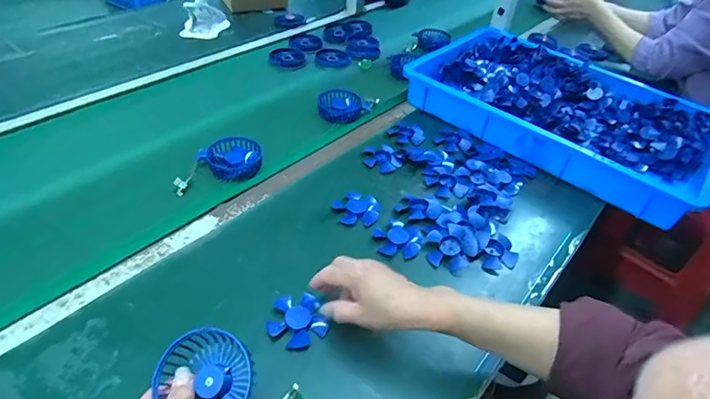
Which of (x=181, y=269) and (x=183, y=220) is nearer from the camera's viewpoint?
(x=181, y=269)

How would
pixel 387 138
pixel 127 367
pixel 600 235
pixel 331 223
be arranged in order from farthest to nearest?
pixel 600 235
pixel 387 138
pixel 331 223
pixel 127 367

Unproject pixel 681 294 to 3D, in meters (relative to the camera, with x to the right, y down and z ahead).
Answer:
(0.998, 0.290, 1.331)

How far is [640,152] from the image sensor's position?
828mm

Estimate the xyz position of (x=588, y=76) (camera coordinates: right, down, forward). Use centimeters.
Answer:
(49.6, -26.0, 92.4)

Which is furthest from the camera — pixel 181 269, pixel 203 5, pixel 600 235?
pixel 600 235

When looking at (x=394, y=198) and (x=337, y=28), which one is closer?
(x=394, y=198)

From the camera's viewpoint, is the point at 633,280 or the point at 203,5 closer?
the point at 203,5

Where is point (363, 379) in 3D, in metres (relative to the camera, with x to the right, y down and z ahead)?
(0.010, 0.205, 0.495)

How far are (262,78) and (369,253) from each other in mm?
589

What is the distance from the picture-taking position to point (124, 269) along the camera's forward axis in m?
0.56

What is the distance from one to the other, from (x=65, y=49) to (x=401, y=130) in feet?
2.63

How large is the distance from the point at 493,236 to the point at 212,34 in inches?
34.31

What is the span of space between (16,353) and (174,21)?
98.0cm

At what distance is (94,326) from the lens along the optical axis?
491 millimetres

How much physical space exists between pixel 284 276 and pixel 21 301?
483 mm

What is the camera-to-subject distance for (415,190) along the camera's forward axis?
0.73 metres

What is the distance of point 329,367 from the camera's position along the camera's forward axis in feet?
1.61

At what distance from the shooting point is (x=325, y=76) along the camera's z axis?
3.403ft

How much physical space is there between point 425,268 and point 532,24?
959 mm

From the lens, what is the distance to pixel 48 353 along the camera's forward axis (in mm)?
462

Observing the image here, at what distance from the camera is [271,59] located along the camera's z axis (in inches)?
40.54

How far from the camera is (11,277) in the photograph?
0.71 metres
